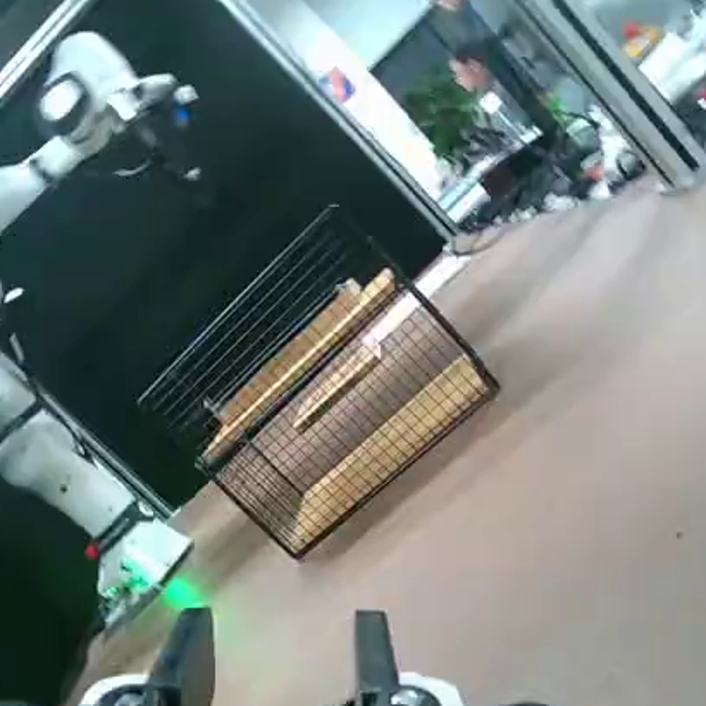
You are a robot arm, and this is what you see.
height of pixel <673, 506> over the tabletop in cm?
0.0 cm
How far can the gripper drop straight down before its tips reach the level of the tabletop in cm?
16.1 cm
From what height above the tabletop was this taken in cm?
21.6 cm
